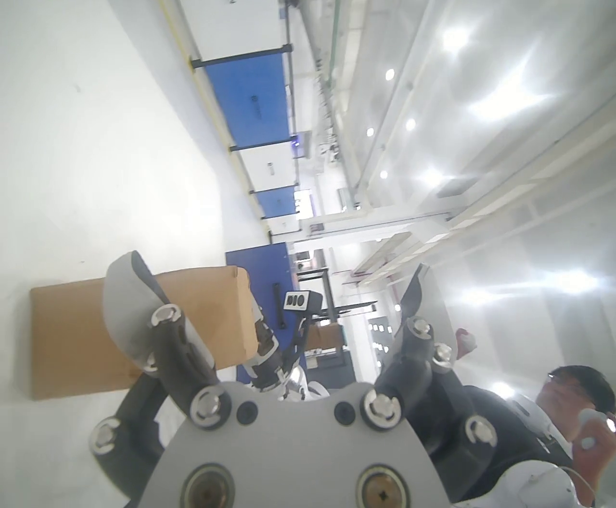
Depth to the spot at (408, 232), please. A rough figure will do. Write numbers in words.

six hundred seventy-four centimetres

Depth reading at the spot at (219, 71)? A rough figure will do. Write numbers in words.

two hundred sixty-five centimetres

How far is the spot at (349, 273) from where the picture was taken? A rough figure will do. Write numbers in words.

seven hundred seventy-six centimetres

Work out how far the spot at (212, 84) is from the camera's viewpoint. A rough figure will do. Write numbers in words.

two hundred seventy-eight centimetres

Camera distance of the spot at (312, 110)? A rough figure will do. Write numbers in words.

six hundred twelve centimetres

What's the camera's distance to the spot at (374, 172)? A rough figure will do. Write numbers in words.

six hundred eleven centimetres

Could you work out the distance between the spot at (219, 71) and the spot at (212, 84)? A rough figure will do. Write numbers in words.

nineteen centimetres

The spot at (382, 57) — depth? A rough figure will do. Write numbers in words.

four hundred sixty-two centimetres

